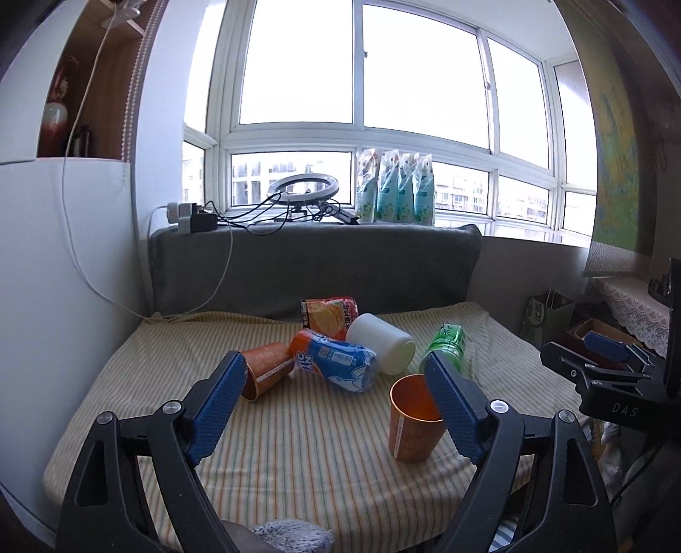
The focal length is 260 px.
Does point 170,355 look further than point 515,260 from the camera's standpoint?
No

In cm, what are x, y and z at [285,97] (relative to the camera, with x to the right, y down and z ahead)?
(-26.5, -97.2, 110.2)

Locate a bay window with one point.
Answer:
(362, 85)

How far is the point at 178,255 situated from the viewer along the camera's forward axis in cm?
53.3

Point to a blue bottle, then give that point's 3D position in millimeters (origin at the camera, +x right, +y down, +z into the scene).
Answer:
[336, 362], at (0, 107, 343)

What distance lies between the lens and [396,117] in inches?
48.26

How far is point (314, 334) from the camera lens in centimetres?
39.4

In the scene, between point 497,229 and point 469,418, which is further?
point 497,229

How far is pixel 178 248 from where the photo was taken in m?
0.530

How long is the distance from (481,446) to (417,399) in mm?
210

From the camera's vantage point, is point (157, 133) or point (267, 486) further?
point (157, 133)

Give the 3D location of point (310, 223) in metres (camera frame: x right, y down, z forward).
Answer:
(-0.058, -0.134, 0.583)

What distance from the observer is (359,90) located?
3.696 ft

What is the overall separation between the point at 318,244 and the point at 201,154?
955 millimetres

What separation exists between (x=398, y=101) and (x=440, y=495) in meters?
1.616

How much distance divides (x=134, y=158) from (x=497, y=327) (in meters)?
0.957

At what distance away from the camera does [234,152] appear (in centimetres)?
116.0

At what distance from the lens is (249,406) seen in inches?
12.58

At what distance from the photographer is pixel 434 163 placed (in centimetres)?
133.5
